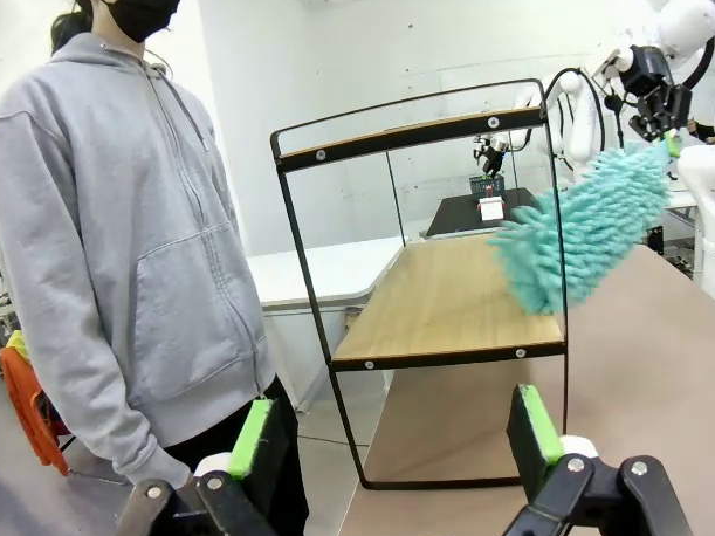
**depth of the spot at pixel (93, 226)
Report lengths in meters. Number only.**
0.419

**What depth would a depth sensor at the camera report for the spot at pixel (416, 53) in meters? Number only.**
3.156

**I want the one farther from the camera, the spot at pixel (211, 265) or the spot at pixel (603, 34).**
spot at pixel (603, 34)

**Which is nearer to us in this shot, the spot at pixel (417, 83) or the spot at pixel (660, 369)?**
spot at pixel (660, 369)

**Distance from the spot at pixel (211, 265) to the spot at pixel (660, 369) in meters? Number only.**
0.640

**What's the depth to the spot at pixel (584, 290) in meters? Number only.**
0.358

